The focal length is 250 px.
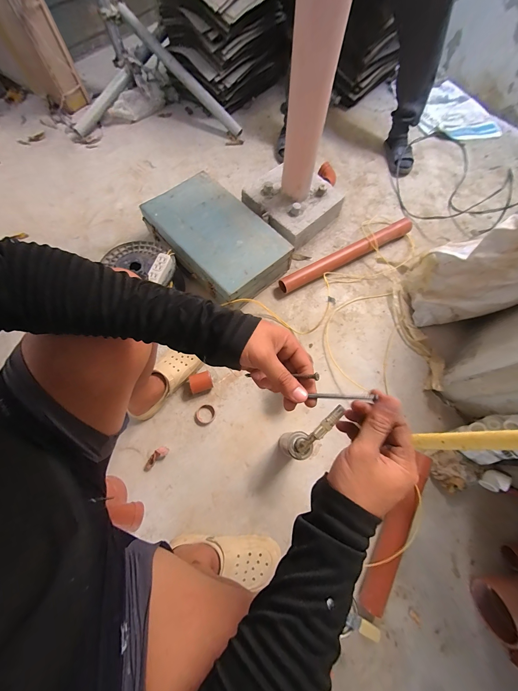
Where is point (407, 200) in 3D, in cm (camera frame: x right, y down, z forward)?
(66.2, -64.7, 112.8)

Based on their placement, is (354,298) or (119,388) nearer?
(119,388)

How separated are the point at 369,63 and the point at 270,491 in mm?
1844

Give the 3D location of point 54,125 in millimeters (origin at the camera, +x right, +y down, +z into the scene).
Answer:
(-975, -1049, 1202)

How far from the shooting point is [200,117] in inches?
49.98

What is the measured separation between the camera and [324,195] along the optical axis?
97.7 centimetres

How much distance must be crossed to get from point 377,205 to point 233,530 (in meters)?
1.341

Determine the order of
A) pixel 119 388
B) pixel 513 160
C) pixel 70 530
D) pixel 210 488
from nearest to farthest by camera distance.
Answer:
pixel 70 530
pixel 119 388
pixel 210 488
pixel 513 160

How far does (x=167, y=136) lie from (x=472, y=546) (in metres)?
1.909

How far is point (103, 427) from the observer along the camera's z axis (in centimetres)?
42.4

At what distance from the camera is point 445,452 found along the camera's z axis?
750 millimetres

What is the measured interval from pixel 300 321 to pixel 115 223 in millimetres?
857

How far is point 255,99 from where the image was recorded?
131.6cm

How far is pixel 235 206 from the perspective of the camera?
36.54 inches

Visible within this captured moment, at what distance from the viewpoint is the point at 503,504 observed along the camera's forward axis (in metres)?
0.713

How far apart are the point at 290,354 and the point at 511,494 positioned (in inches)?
35.64

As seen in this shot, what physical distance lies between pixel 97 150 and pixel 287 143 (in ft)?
3.156

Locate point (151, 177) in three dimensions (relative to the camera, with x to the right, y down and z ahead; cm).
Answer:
(-46.7, -73.3, 110.0)

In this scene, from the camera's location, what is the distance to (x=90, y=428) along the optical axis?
41.0 cm

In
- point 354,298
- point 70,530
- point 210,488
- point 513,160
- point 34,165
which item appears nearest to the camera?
point 70,530

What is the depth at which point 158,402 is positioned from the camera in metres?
0.737

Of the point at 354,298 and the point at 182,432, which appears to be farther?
the point at 354,298
